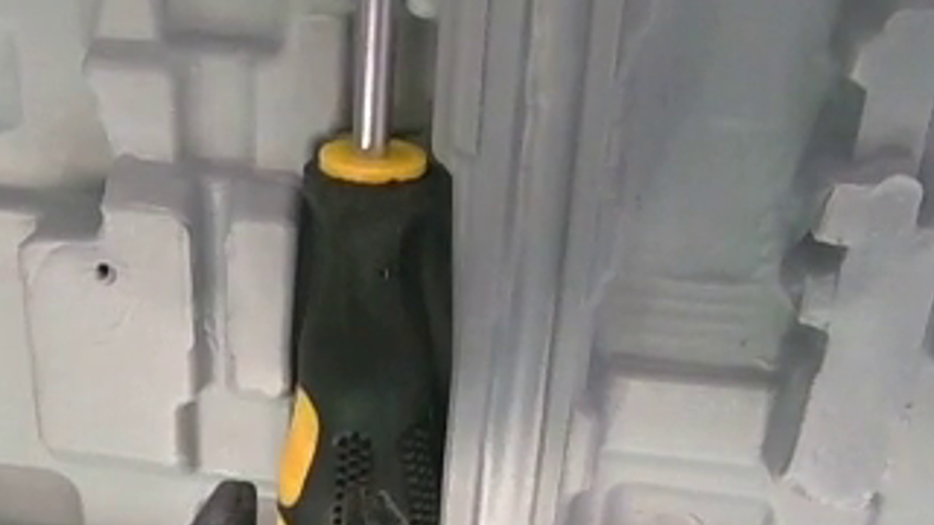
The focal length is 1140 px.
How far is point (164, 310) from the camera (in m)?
0.167
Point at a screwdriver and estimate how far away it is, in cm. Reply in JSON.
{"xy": [372, 313], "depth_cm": 15.3}
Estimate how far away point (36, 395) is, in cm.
18.1
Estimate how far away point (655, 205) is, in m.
0.157
